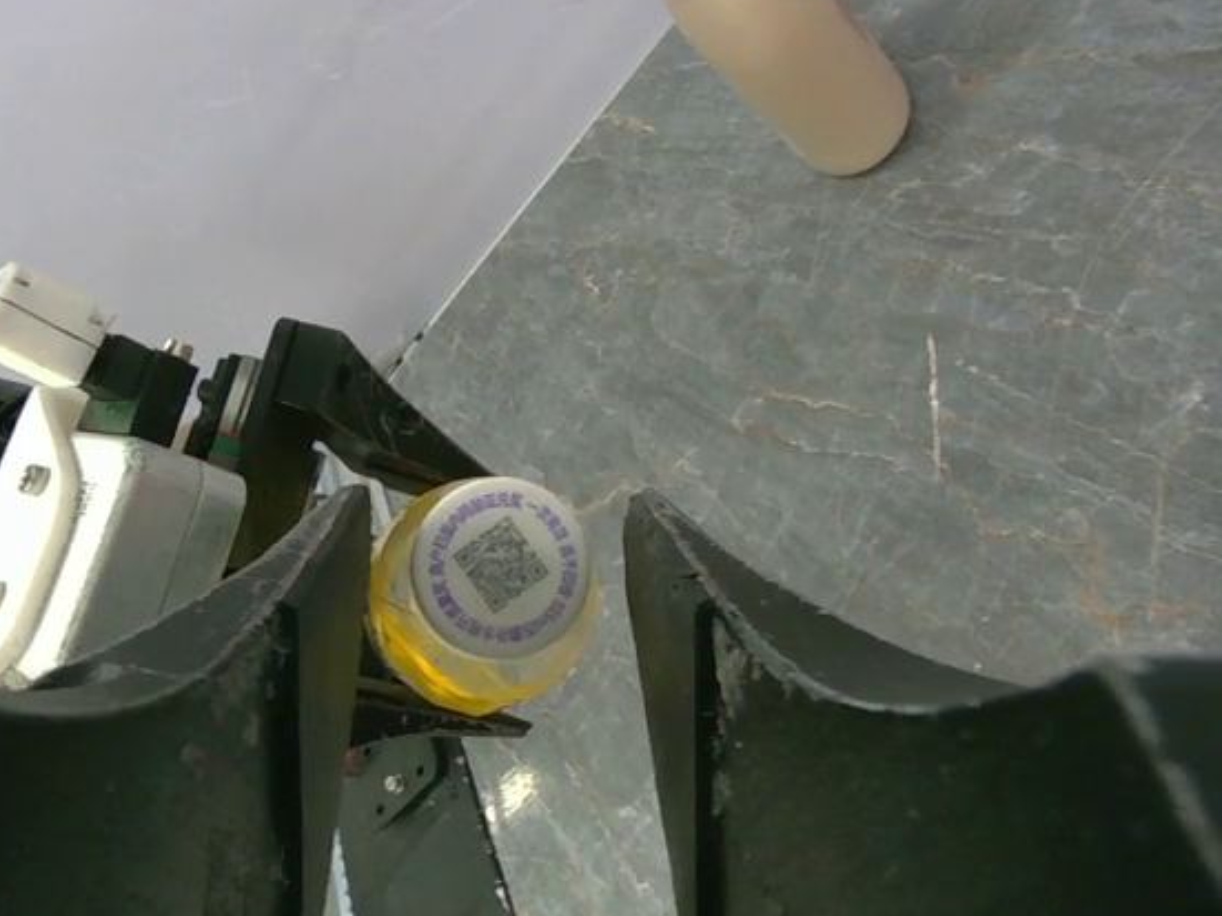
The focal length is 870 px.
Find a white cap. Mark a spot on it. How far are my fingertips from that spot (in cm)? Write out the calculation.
Where the fingertips would meet: pixel (496, 507), depth ≈ 14.9 cm
White cap: pixel (500, 562), depth ≈ 13.9 cm
Ahead = object depth - fingertip depth = 13.9 - 14.9 = -1.0 cm
Right of the fingertips ≈ 0.1 cm
Down from the fingertips ≈ 0.8 cm
Total distance = sqrt(ahead^2 + right^2 + down^2) = sqrt((-1.0)^2 + 0.1^2 + 0.8^2) = 1.3 cm
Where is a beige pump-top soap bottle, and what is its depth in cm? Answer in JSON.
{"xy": [750, 3], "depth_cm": 37.4}
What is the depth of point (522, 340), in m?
0.611
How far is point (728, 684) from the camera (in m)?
0.080
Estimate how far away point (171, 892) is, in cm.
6.5
